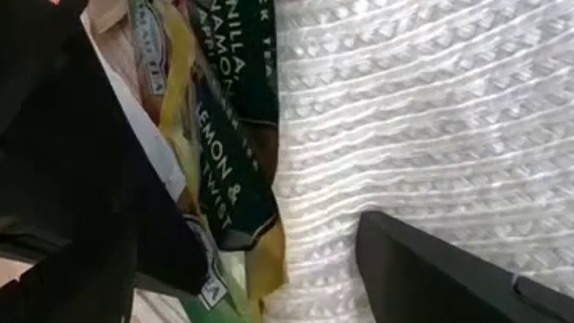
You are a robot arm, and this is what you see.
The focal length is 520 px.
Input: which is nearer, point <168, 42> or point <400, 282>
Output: point <400, 282>
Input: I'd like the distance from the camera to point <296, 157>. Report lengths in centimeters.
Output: 10.8 centimetres
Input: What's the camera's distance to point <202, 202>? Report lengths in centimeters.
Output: 12.3 centimetres
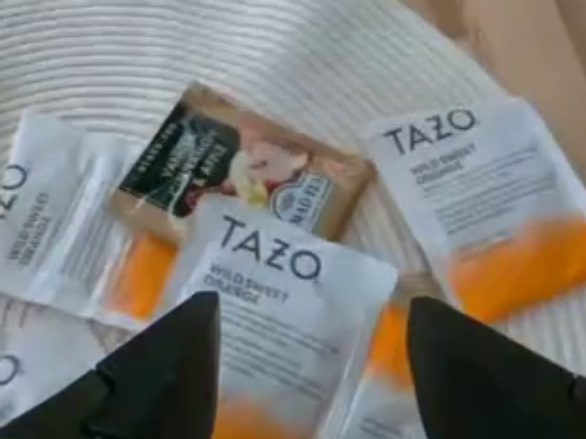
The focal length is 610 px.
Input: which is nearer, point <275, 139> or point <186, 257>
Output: point <186, 257>
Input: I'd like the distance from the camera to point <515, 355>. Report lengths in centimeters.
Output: 8.2 centimetres
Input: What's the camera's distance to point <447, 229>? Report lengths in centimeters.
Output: 20.9 centimetres
